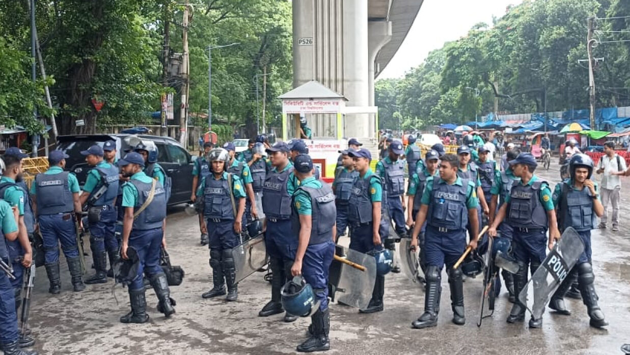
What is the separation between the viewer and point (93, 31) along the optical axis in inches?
647

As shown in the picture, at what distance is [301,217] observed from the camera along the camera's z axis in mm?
5371

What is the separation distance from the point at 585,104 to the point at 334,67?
3382 cm

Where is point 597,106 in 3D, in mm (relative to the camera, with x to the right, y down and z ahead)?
(22312, -5628, 49062)

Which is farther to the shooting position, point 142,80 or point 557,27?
point 557,27

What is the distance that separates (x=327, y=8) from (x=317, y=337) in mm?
19259

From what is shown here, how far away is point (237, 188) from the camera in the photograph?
7199 millimetres

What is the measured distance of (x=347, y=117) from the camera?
79.1 ft

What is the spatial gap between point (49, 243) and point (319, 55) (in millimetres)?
17131

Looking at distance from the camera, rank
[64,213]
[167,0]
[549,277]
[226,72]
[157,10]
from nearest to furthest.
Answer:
[549,277]
[64,213]
[167,0]
[157,10]
[226,72]

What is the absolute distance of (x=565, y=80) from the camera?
48969mm

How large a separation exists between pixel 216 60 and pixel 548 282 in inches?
1509

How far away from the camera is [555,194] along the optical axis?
270 inches

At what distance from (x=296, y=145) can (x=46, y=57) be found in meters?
14.2

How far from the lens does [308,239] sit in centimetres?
540

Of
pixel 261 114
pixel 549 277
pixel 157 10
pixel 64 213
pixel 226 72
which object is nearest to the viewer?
pixel 549 277

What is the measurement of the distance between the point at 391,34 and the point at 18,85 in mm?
28788

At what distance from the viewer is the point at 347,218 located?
7.24 meters

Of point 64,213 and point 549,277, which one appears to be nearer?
point 549,277

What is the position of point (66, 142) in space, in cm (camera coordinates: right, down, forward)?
(-479, -67, 1198)

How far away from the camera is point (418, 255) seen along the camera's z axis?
8.09m

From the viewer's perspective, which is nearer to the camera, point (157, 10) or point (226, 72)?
point (157, 10)

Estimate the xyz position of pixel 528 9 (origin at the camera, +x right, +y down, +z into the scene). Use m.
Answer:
(18.98, -14.87, 55.16)
